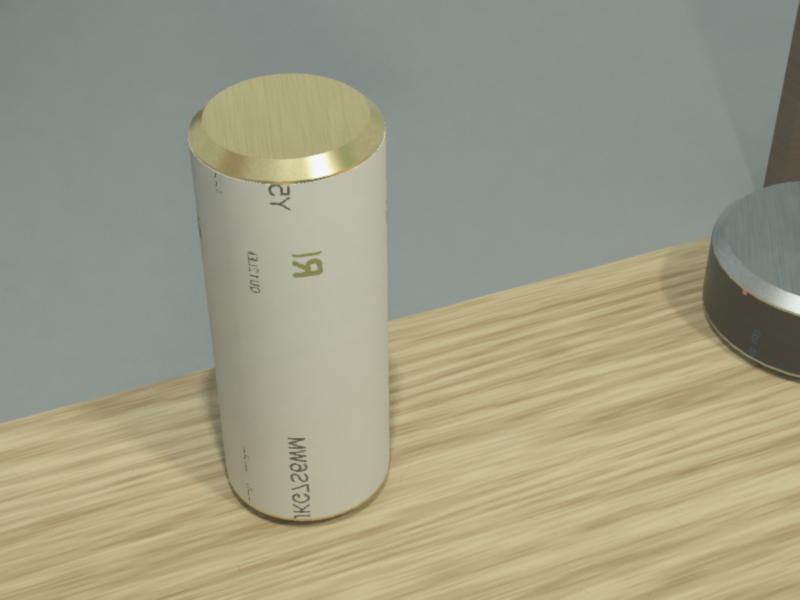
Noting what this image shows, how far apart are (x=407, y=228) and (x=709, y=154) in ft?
1.485

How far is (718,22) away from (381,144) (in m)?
1.935

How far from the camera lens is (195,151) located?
35.5 centimetres

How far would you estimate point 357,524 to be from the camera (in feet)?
1.398

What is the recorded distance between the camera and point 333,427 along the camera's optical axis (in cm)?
40.0

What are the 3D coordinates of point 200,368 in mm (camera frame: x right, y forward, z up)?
(-224, 1519, -77)

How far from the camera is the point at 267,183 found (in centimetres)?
34.5

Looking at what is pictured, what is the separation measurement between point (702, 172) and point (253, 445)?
1511 mm

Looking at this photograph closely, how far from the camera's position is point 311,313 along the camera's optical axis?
371 millimetres

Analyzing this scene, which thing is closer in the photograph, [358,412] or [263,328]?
[263,328]

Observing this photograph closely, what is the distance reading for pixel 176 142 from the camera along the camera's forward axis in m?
1.898

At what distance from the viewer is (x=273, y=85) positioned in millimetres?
375

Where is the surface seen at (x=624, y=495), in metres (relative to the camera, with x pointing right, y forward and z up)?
(0.072, 0.435, -0.063)

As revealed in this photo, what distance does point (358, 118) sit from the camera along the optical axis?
0.360 meters

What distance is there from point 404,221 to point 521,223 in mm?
150

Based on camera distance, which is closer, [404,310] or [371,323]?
[371,323]

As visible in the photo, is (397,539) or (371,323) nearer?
(371,323)
